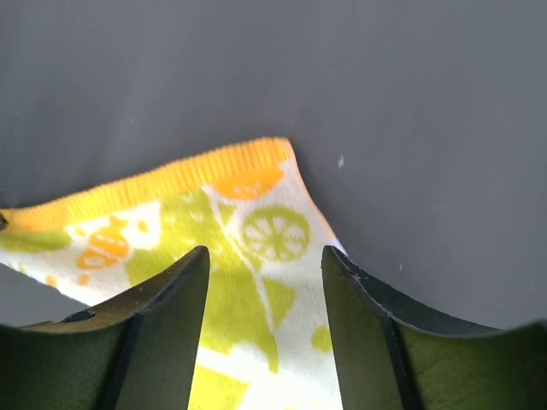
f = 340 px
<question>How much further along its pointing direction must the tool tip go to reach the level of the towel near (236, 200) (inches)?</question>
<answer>Roughly 2.1 inches.</answer>
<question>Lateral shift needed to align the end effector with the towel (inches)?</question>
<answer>That's 0.7 inches left.</answer>
